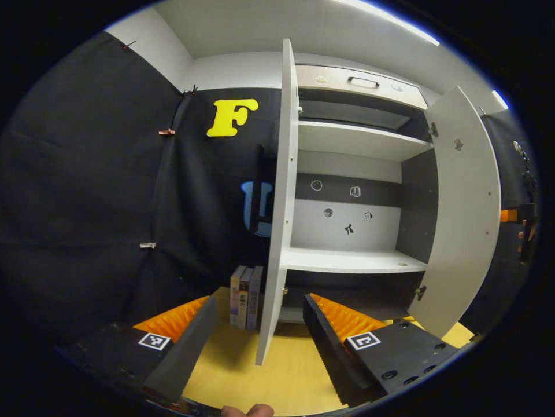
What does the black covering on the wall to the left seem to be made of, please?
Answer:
Fabric or cloth
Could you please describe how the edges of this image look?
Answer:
The edges are dark and curved, as if taken through a fisheye lens.
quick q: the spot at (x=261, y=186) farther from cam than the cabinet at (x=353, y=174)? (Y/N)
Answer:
Y.
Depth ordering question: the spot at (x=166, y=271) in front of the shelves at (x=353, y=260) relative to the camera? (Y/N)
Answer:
N.
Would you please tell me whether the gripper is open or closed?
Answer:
It is open.
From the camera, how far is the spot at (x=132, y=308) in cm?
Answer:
60.2 centimeters.
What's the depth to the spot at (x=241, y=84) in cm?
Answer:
96.9 centimeters.
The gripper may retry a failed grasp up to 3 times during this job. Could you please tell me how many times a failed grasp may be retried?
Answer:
Up to 3 times
